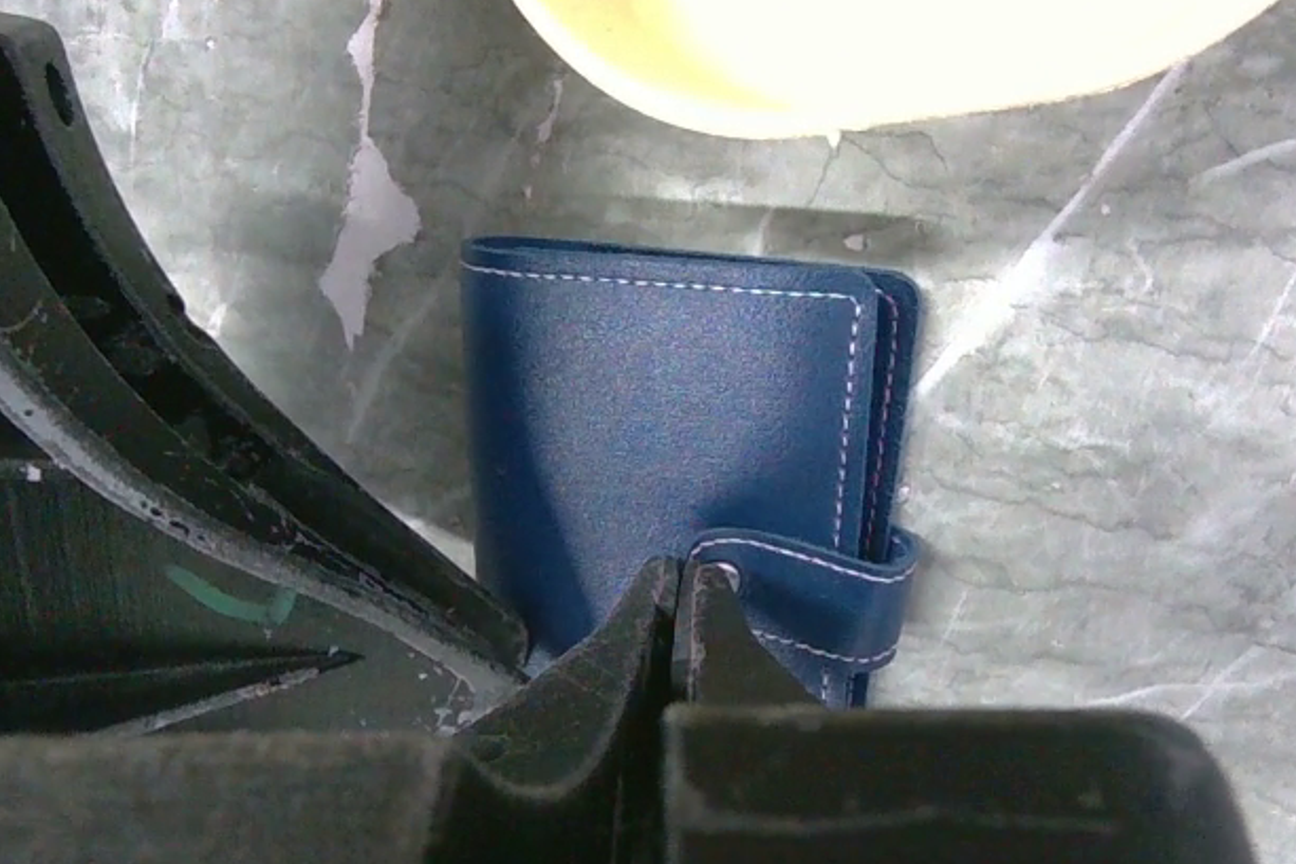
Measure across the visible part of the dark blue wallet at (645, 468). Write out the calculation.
Actual size ~ 7.8 cm
Edges: (471, 454), (895, 490)
Size in the image = sqrt((895 - 471)**2 + (490 - 454)**2) = 426 px
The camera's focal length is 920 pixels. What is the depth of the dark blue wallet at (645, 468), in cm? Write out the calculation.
Distance = focal length * actual size / size in the image = 920 * 7.8 / 426 = 16.8 cm
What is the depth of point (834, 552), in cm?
15.7
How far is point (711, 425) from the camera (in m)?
0.157
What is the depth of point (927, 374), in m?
0.154
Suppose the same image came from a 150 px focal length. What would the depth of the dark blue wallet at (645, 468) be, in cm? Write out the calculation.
Distance = focal length * actual size / size in the image = 150 * 7.8 / 426 = 2.7 cm
